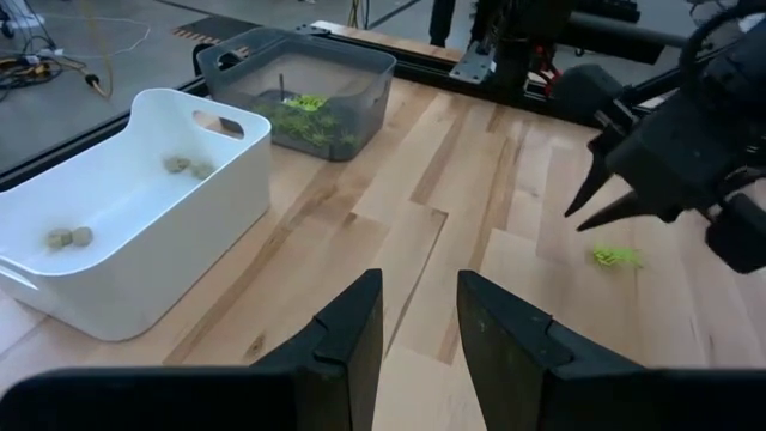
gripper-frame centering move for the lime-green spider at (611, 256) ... 20 centimeters right, 10 centimeters down
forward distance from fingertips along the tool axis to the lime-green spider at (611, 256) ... 23 centimeters
